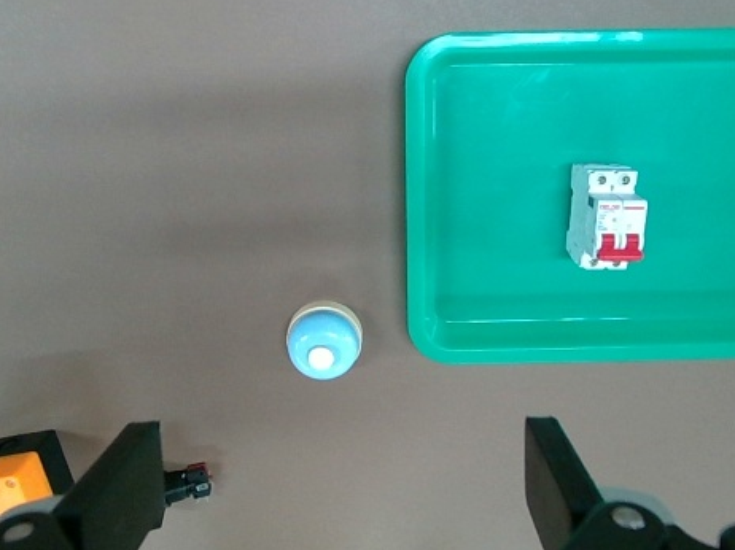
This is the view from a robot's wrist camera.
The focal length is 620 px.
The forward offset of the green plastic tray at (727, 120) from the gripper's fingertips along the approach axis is 0.328 meters.
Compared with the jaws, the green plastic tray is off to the right.
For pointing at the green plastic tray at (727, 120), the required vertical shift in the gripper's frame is up.
